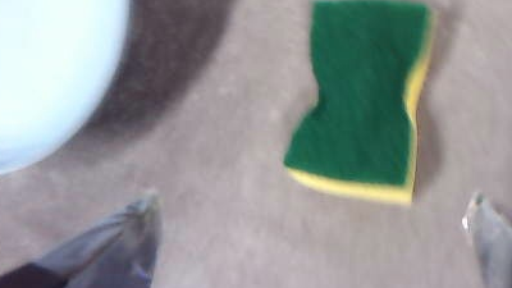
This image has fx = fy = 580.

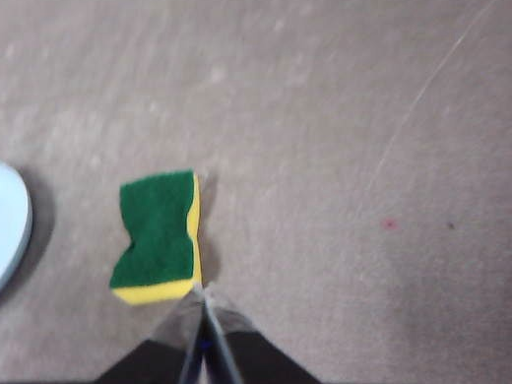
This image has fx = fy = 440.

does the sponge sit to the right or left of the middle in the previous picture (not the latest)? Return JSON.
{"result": "right"}
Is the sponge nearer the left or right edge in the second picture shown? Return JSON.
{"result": "left"}
